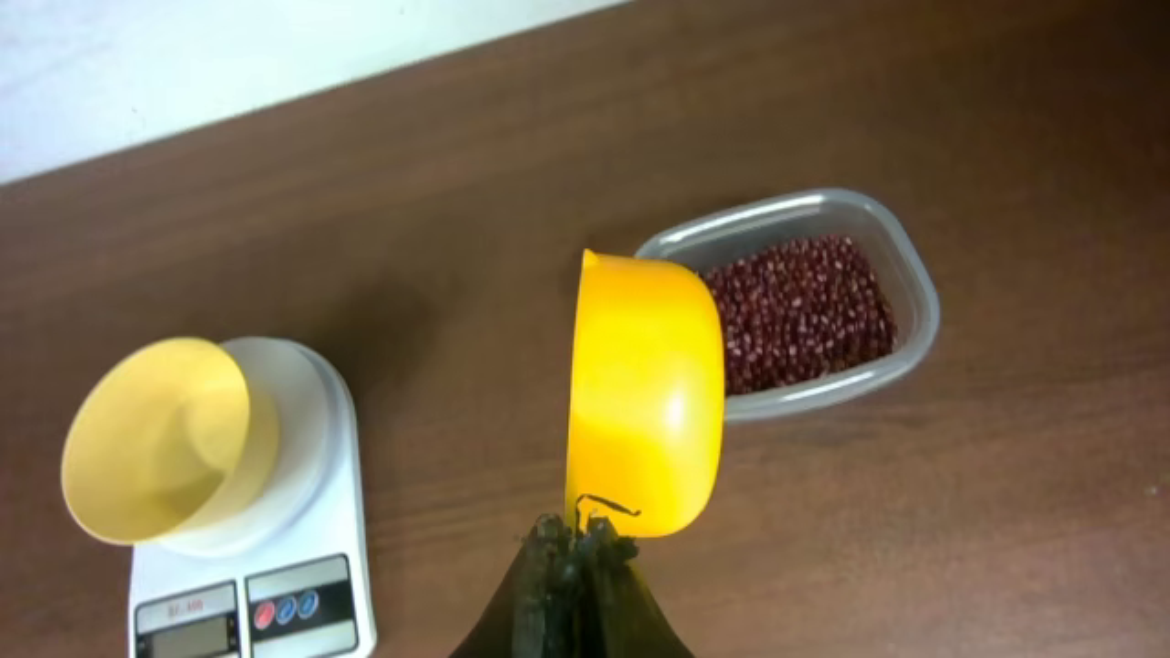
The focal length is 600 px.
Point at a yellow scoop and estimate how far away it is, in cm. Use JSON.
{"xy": [648, 339], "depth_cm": 10.3}
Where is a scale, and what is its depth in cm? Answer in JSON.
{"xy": [249, 585], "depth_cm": 36.0}
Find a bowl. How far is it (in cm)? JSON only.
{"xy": [733, 234], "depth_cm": 35.4}
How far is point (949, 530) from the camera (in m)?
0.33
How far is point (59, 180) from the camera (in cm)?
56.4
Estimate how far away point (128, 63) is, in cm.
49.0
